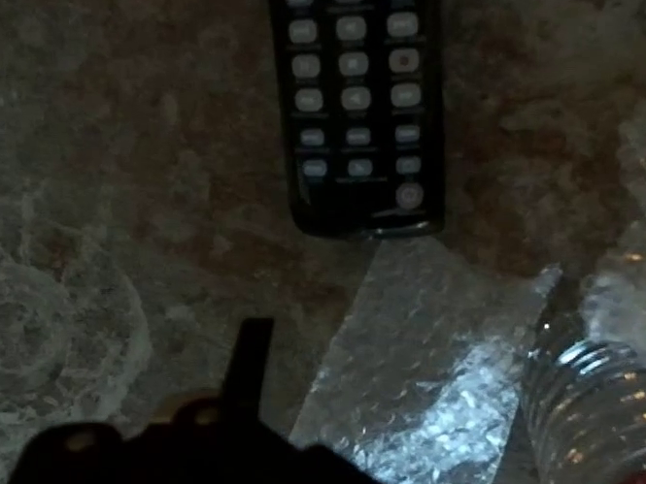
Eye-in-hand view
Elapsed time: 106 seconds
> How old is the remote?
I can't tell the remote's age from the photo.
> How much is the distance from the point at (x=258, y=280) to the point at (x=501, y=327)? [centimeters]
8.7 cm
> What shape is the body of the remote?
It is a long rectangle with rounded corners.
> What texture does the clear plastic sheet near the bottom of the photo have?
Bumpy, like bubble wrap
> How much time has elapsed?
The elapsed time is 106 seconds.
